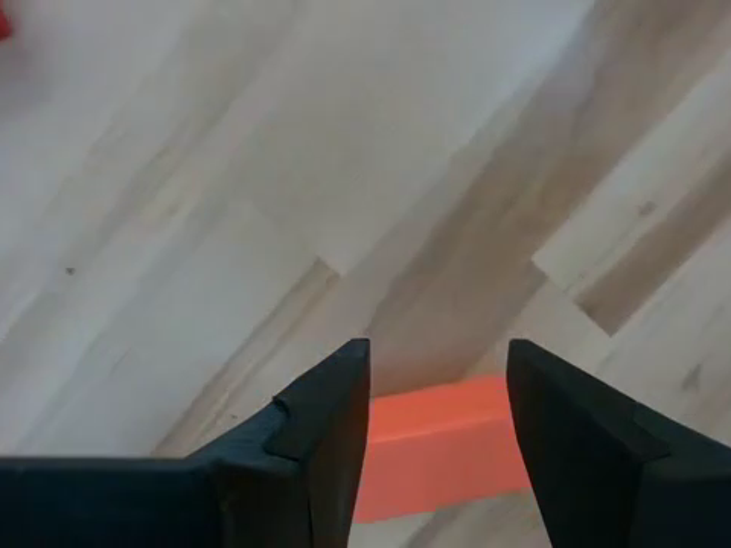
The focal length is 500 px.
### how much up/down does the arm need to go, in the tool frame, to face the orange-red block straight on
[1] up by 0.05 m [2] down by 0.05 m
[2] down by 0.05 m

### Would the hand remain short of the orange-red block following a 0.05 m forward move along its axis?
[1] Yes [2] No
[2] No

